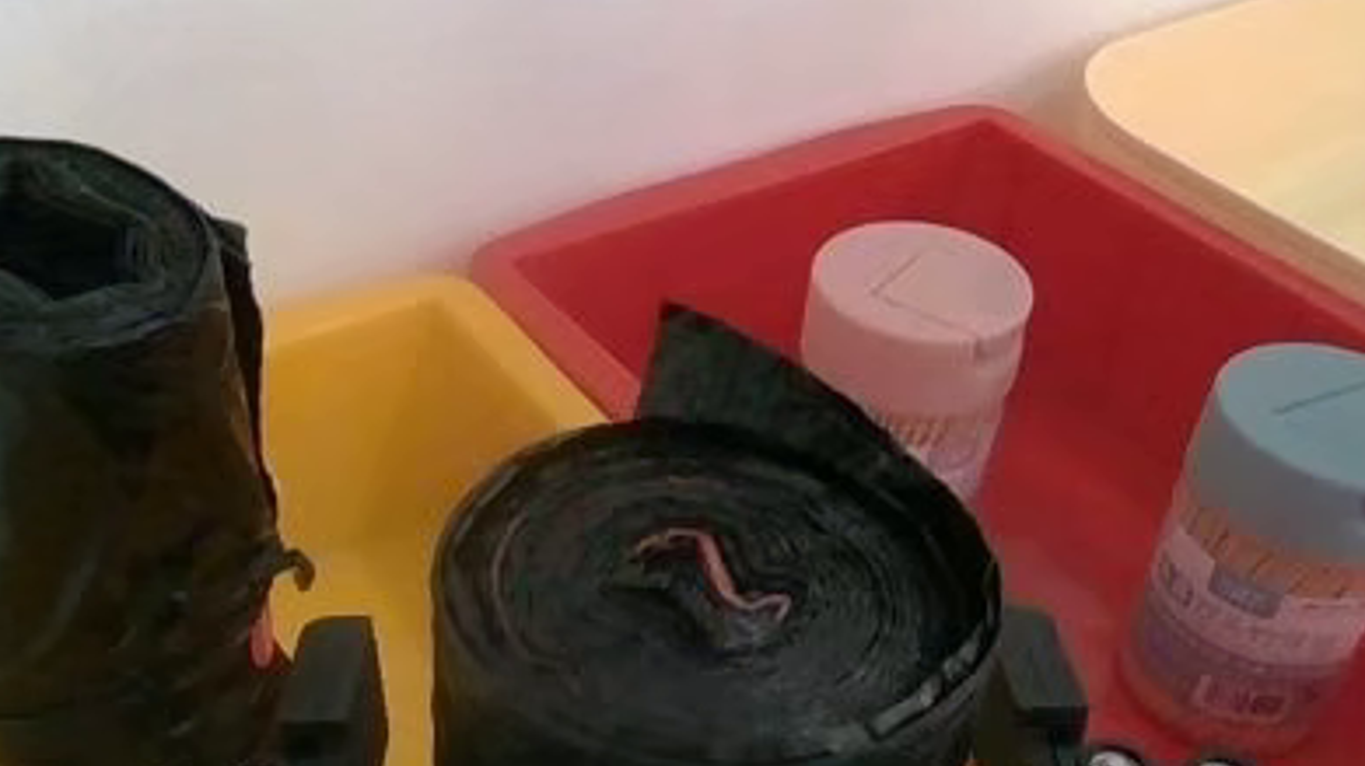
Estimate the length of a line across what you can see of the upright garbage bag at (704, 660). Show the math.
Physical span ≈ 4.9 cm
Endpoints: (437, 638), (984, 684)
Span in the image = sqrt((984 - 437)^2 + (684 - 638)^2) = 549 px
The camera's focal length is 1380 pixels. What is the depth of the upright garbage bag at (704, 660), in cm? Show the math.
Depth = focal length * physical span / span in the image = 1380 * 4.9 / 549 = 12.3 cm
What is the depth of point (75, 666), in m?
0.19
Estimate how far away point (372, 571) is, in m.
0.35
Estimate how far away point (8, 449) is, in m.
0.16
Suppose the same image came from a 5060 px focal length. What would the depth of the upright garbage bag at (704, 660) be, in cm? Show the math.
Depth = focal length * physical span / span in the image = 5060 * 4.9 / 549 = 45.2 cm
